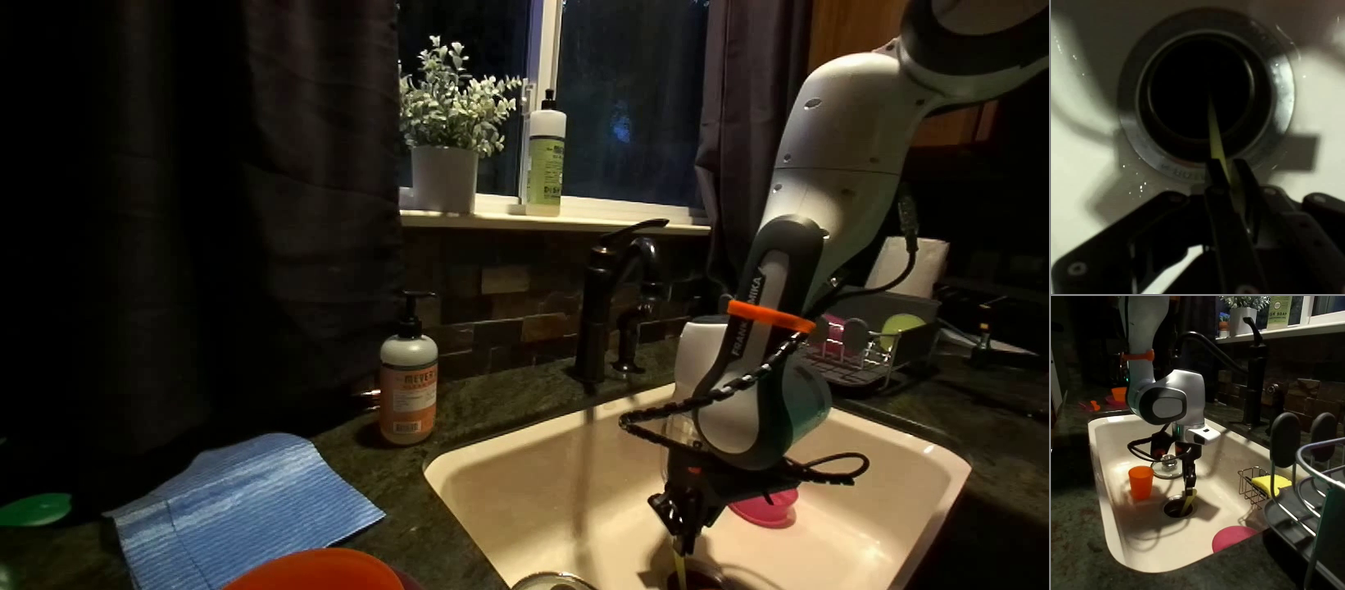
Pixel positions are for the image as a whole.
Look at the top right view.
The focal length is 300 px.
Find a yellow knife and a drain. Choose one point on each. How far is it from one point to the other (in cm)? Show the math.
Yellow knife: at (1216, 141), depth ≈ 18.4 cm
Drain: at (1284, 93), depth ≈ 19.2 cm
Gap across the image ≈ 5.4 cm
Depth gap = 19.2 − 18.4 = 0.8 cm
Distance = √(gap across the image² + depth gap²) = √(5.4² + 0.8²) = 5.5 cm
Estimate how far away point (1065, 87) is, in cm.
18.7
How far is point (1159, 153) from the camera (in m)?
0.206
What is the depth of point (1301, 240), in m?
0.090
